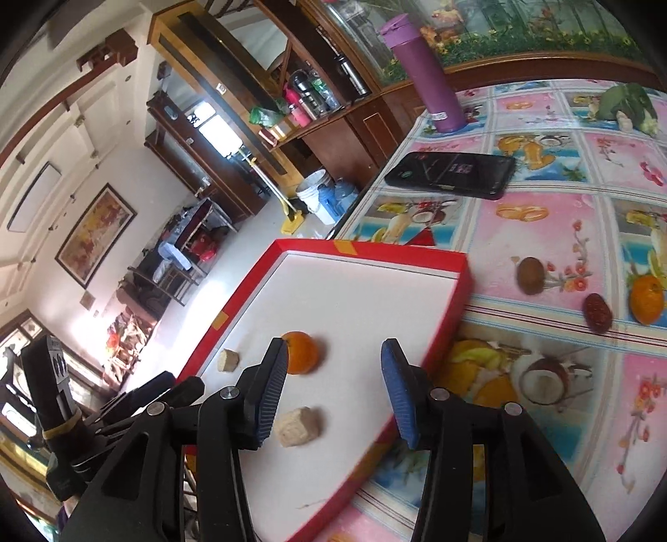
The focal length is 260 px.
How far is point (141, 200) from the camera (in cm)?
368.5
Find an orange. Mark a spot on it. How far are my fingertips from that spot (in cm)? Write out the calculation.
Where the fingertips would meet: pixel (333, 349), depth ≈ 12.9 cm
Orange: pixel (303, 351), depth ≈ 18.5 cm
Forward = object depth − fingertip depth = 18.5 − 12.9 = 5.6 cm
Right of the fingertips ≈ -2.2 cm
Down from the fingertips ≈ 1.8 cm
Distance = √(forward² + right² + down²) = √(5.6² + (-2.2)² + 1.8²) = 6.3 cm
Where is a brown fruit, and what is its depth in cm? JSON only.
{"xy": [530, 275], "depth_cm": 13.4}
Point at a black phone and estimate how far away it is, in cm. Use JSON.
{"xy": [452, 174], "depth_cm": 25.6}
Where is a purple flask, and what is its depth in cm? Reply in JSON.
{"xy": [432, 79], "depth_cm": 29.1}
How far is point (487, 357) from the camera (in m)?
0.138
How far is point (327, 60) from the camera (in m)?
1.092
